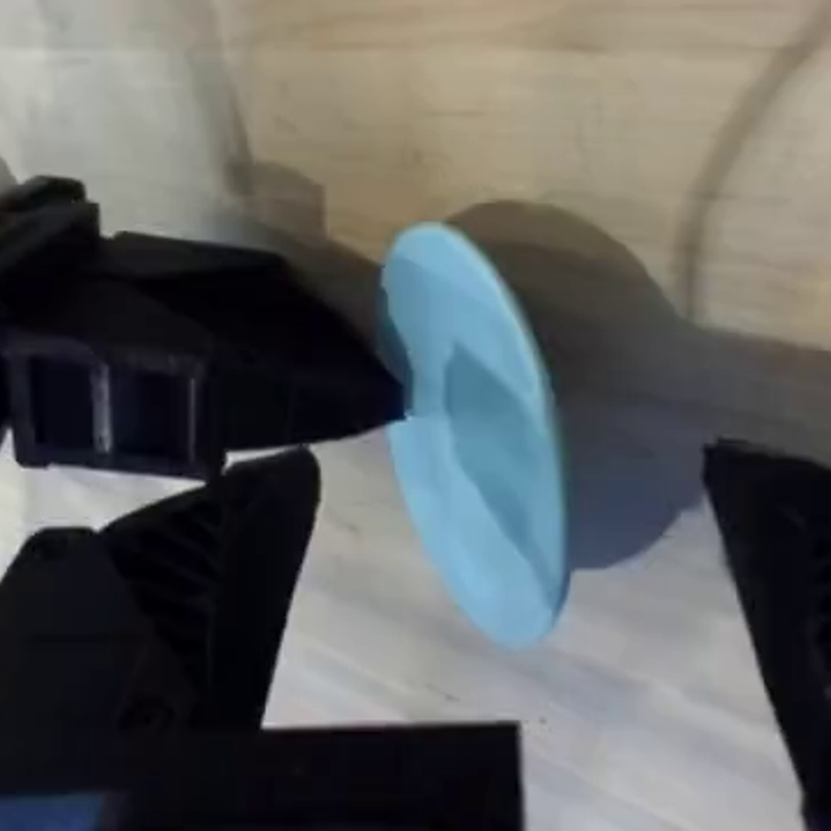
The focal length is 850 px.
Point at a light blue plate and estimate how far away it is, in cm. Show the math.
Pixel: (478, 448)
Edge pixels: (439, 224), (509, 645)
Span in the image = sqrt((509 - 439)^2 + (645 - 224)^2) = 427 px
Actual span: about 11.2 cm
Distance from the camera = focal length * actual span / span in the image = 850 * 11.2 / 427 = 22.3 cm
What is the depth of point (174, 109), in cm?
28.8
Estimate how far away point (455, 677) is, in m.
0.31
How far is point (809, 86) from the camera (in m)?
0.18
